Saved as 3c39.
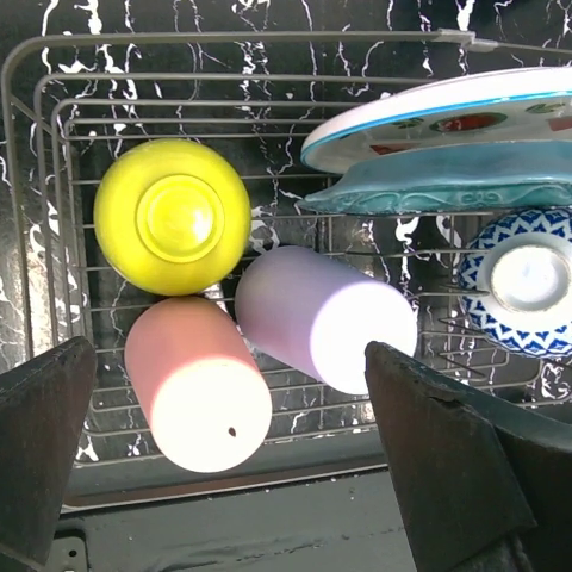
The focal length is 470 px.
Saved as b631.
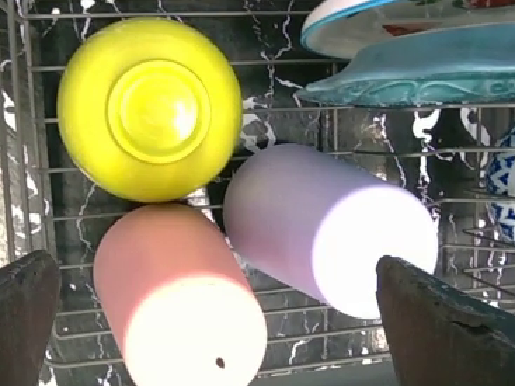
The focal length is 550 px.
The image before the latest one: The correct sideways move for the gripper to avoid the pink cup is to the right.
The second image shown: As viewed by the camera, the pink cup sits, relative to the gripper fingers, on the left.
